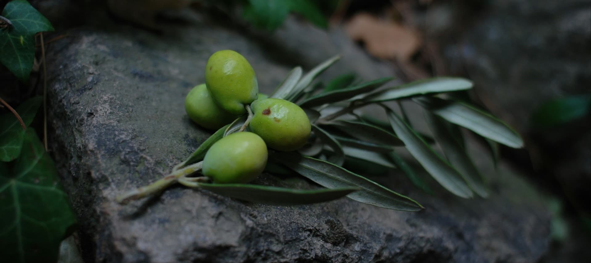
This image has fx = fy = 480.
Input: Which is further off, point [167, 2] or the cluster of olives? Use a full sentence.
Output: Comparing how far point [167, 2] and the cluster of olives are from the camera, the farther is point [167, 2].
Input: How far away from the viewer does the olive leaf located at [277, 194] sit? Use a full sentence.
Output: The depth of the olive leaf located at [277, 194] is 0.147 m.
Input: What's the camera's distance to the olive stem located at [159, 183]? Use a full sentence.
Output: In camera coordinates, the olive stem located at [159, 183] has a depth of 0.148 m.
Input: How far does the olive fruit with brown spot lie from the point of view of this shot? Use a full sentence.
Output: Judging by eye, the olive fruit with brown spot is 0.157 m from the camera.
